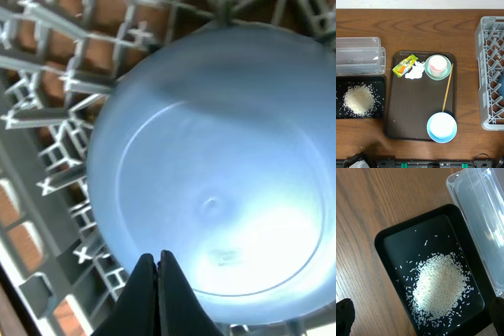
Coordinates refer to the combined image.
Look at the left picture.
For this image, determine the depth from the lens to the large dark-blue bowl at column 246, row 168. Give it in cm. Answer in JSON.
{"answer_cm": 16.1}
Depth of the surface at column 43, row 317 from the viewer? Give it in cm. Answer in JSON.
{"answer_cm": 21.6}
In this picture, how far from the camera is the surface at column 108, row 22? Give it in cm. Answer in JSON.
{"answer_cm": 25.8}
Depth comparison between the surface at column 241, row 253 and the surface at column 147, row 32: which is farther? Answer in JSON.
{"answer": "surface at column 147, row 32"}
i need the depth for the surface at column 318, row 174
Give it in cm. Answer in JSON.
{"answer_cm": 15.5}
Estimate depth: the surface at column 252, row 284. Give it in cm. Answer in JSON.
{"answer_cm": 16.9}
